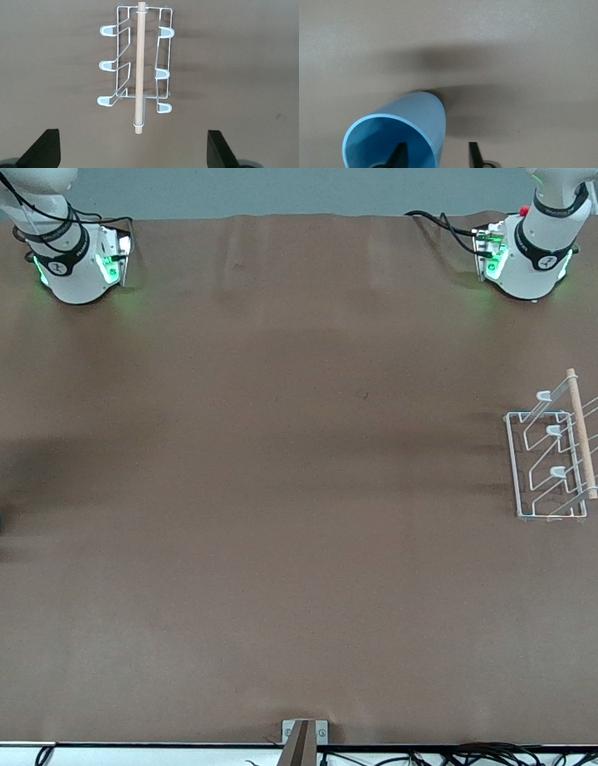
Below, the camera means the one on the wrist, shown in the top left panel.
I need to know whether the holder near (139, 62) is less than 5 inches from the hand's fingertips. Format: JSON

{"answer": false}

